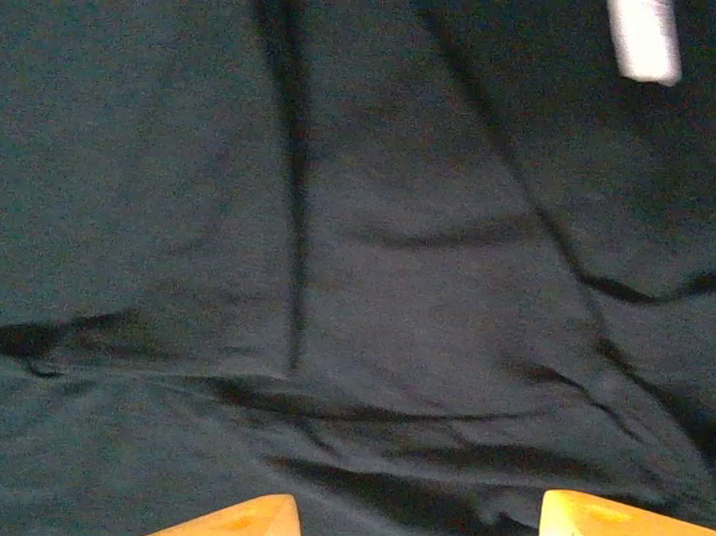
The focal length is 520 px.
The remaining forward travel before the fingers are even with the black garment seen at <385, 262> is 9.6 centimetres.
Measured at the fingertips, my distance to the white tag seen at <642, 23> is 13.2 centimetres.
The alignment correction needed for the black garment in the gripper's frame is 1.0 centimetres left and 1.5 centimetres up.
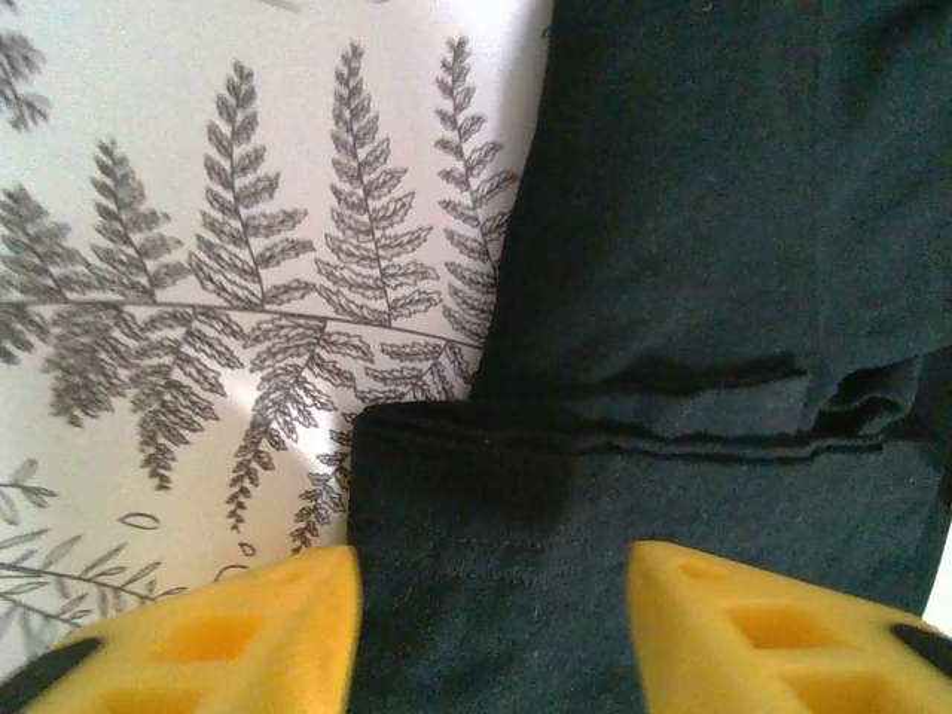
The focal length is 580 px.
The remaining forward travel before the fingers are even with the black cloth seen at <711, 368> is 4.8 centimetres.
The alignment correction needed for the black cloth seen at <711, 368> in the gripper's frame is 5.0 centimetres right and 1.3 centimetres up.
